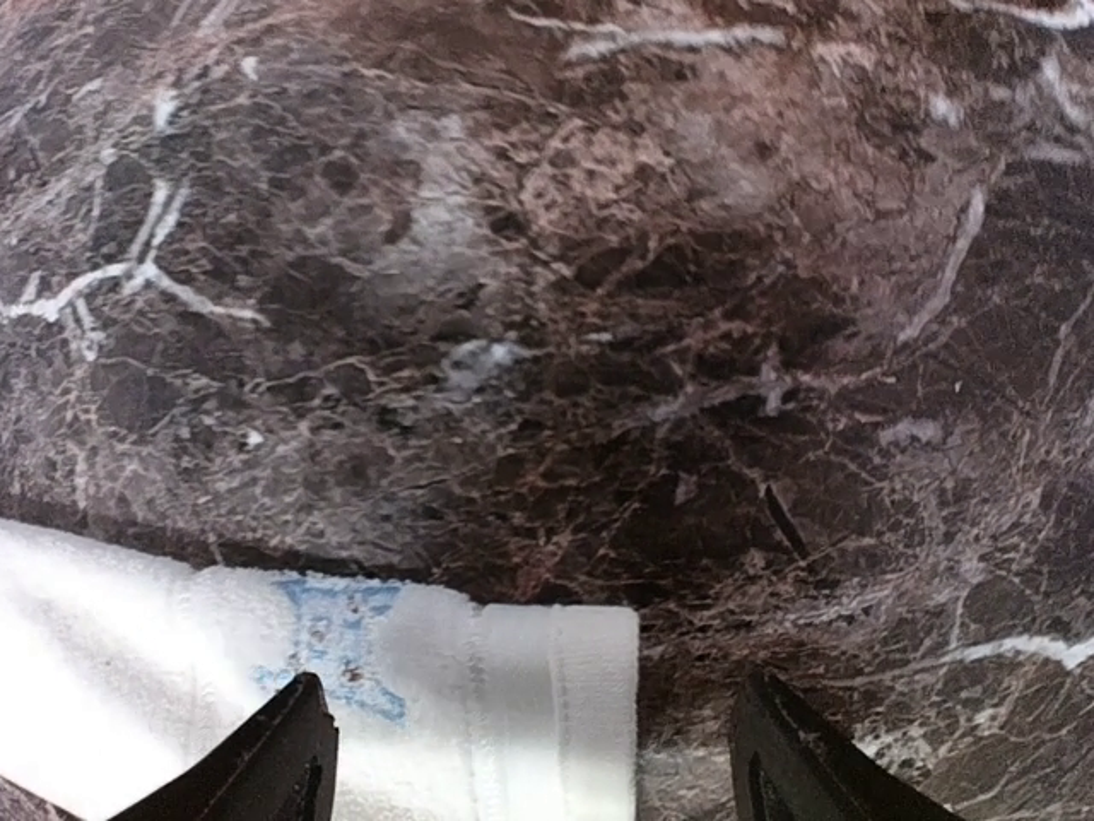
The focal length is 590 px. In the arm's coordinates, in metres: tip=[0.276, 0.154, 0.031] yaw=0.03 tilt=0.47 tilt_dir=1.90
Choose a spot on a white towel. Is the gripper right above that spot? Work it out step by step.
White towel: pixel (481, 714)
Spot straight below the gripper: (545, 672)
Offset right in the picture: about -0.013 m
Offset up in the picture: about -0.011 m
Picture right, in the arm's axes = (cos(yaw), sin(yaw)) = (cos(0.03), sin(0.03)) = (1.000, 0.030)
Picture up, in the arm's axes = (-sin(yaw), cos(yaw)) = (-0.030, 1.000)
Move = offset right * picture right + offset up * picture up = -0.013 * (1.000, 0.030) + (-0.011) * (-0.030, 1.000) = (-0.013, -0.011) m
New position = tip + move = (0.276, 0.154) + (-0.013, -0.011) = (0.263, 0.143) m
Distance to move = sqrt((-0.013)^2 + (-0.011)^2) = 0.017 m
Lined up (within 0.02 m)? 0.017 < 0.02, so yes
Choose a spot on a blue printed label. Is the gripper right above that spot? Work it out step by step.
Blue printed label: pixel (335, 611)
Spot straight below the gripper: (545, 672)
Offset right in the picture: about -0.045 m
Offset up in the picture: about 0.010 m
Picture right, in the arm's axes = (cos(yaw), sin(yaw)) = (cos(0.03), sin(0.03)) = (1.000, 0.030)
Picture up, in the arm's axes = (-sin(yaw), cos(yaw)) = (-0.030, 1.000)
Move = offset right * picture right + offset up * picture up = -0.045 * (1.000, 0.030) + 0.010 * (-0.030, 1.000) = (-0.045, 0.009) m
New position = tip + move = (0.276, 0.154) + (-0.045, 0.009) = (0.231, 0.163) m
Distance to move = sqrt((-0.045)^2 + 0.009^2) = 0.046 m
Lined up (within 0.02 m)? 0.046 >= 0.02, so no
